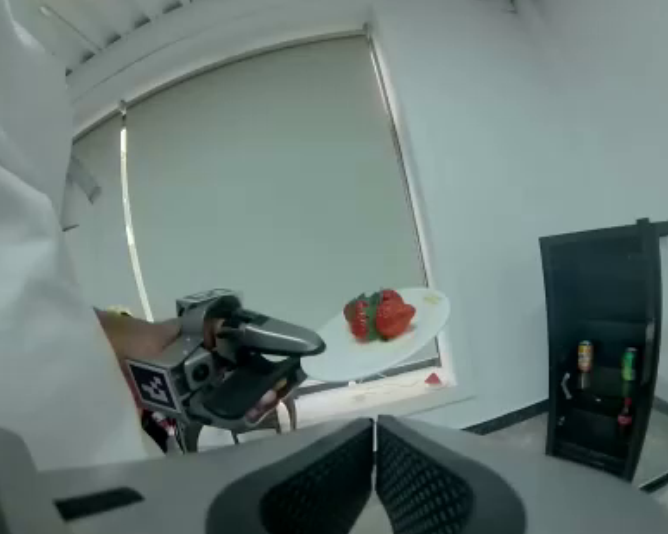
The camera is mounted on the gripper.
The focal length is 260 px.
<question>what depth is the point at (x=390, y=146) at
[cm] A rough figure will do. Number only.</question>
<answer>140</answer>
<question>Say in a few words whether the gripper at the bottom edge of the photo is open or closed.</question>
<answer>Closed, or very nearly so</answer>
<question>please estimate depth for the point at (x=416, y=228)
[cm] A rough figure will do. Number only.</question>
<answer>137</answer>
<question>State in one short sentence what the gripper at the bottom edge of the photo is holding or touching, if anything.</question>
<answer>The gripper at the bottom edge isn't holding anything.</answer>
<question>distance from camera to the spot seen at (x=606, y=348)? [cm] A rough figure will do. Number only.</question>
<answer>68</answer>
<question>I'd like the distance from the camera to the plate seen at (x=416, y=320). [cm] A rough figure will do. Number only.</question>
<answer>21</answer>
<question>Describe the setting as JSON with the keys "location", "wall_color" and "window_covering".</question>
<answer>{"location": "indoor room", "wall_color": "white", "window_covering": "pale roller blind, pulled down"}</answer>
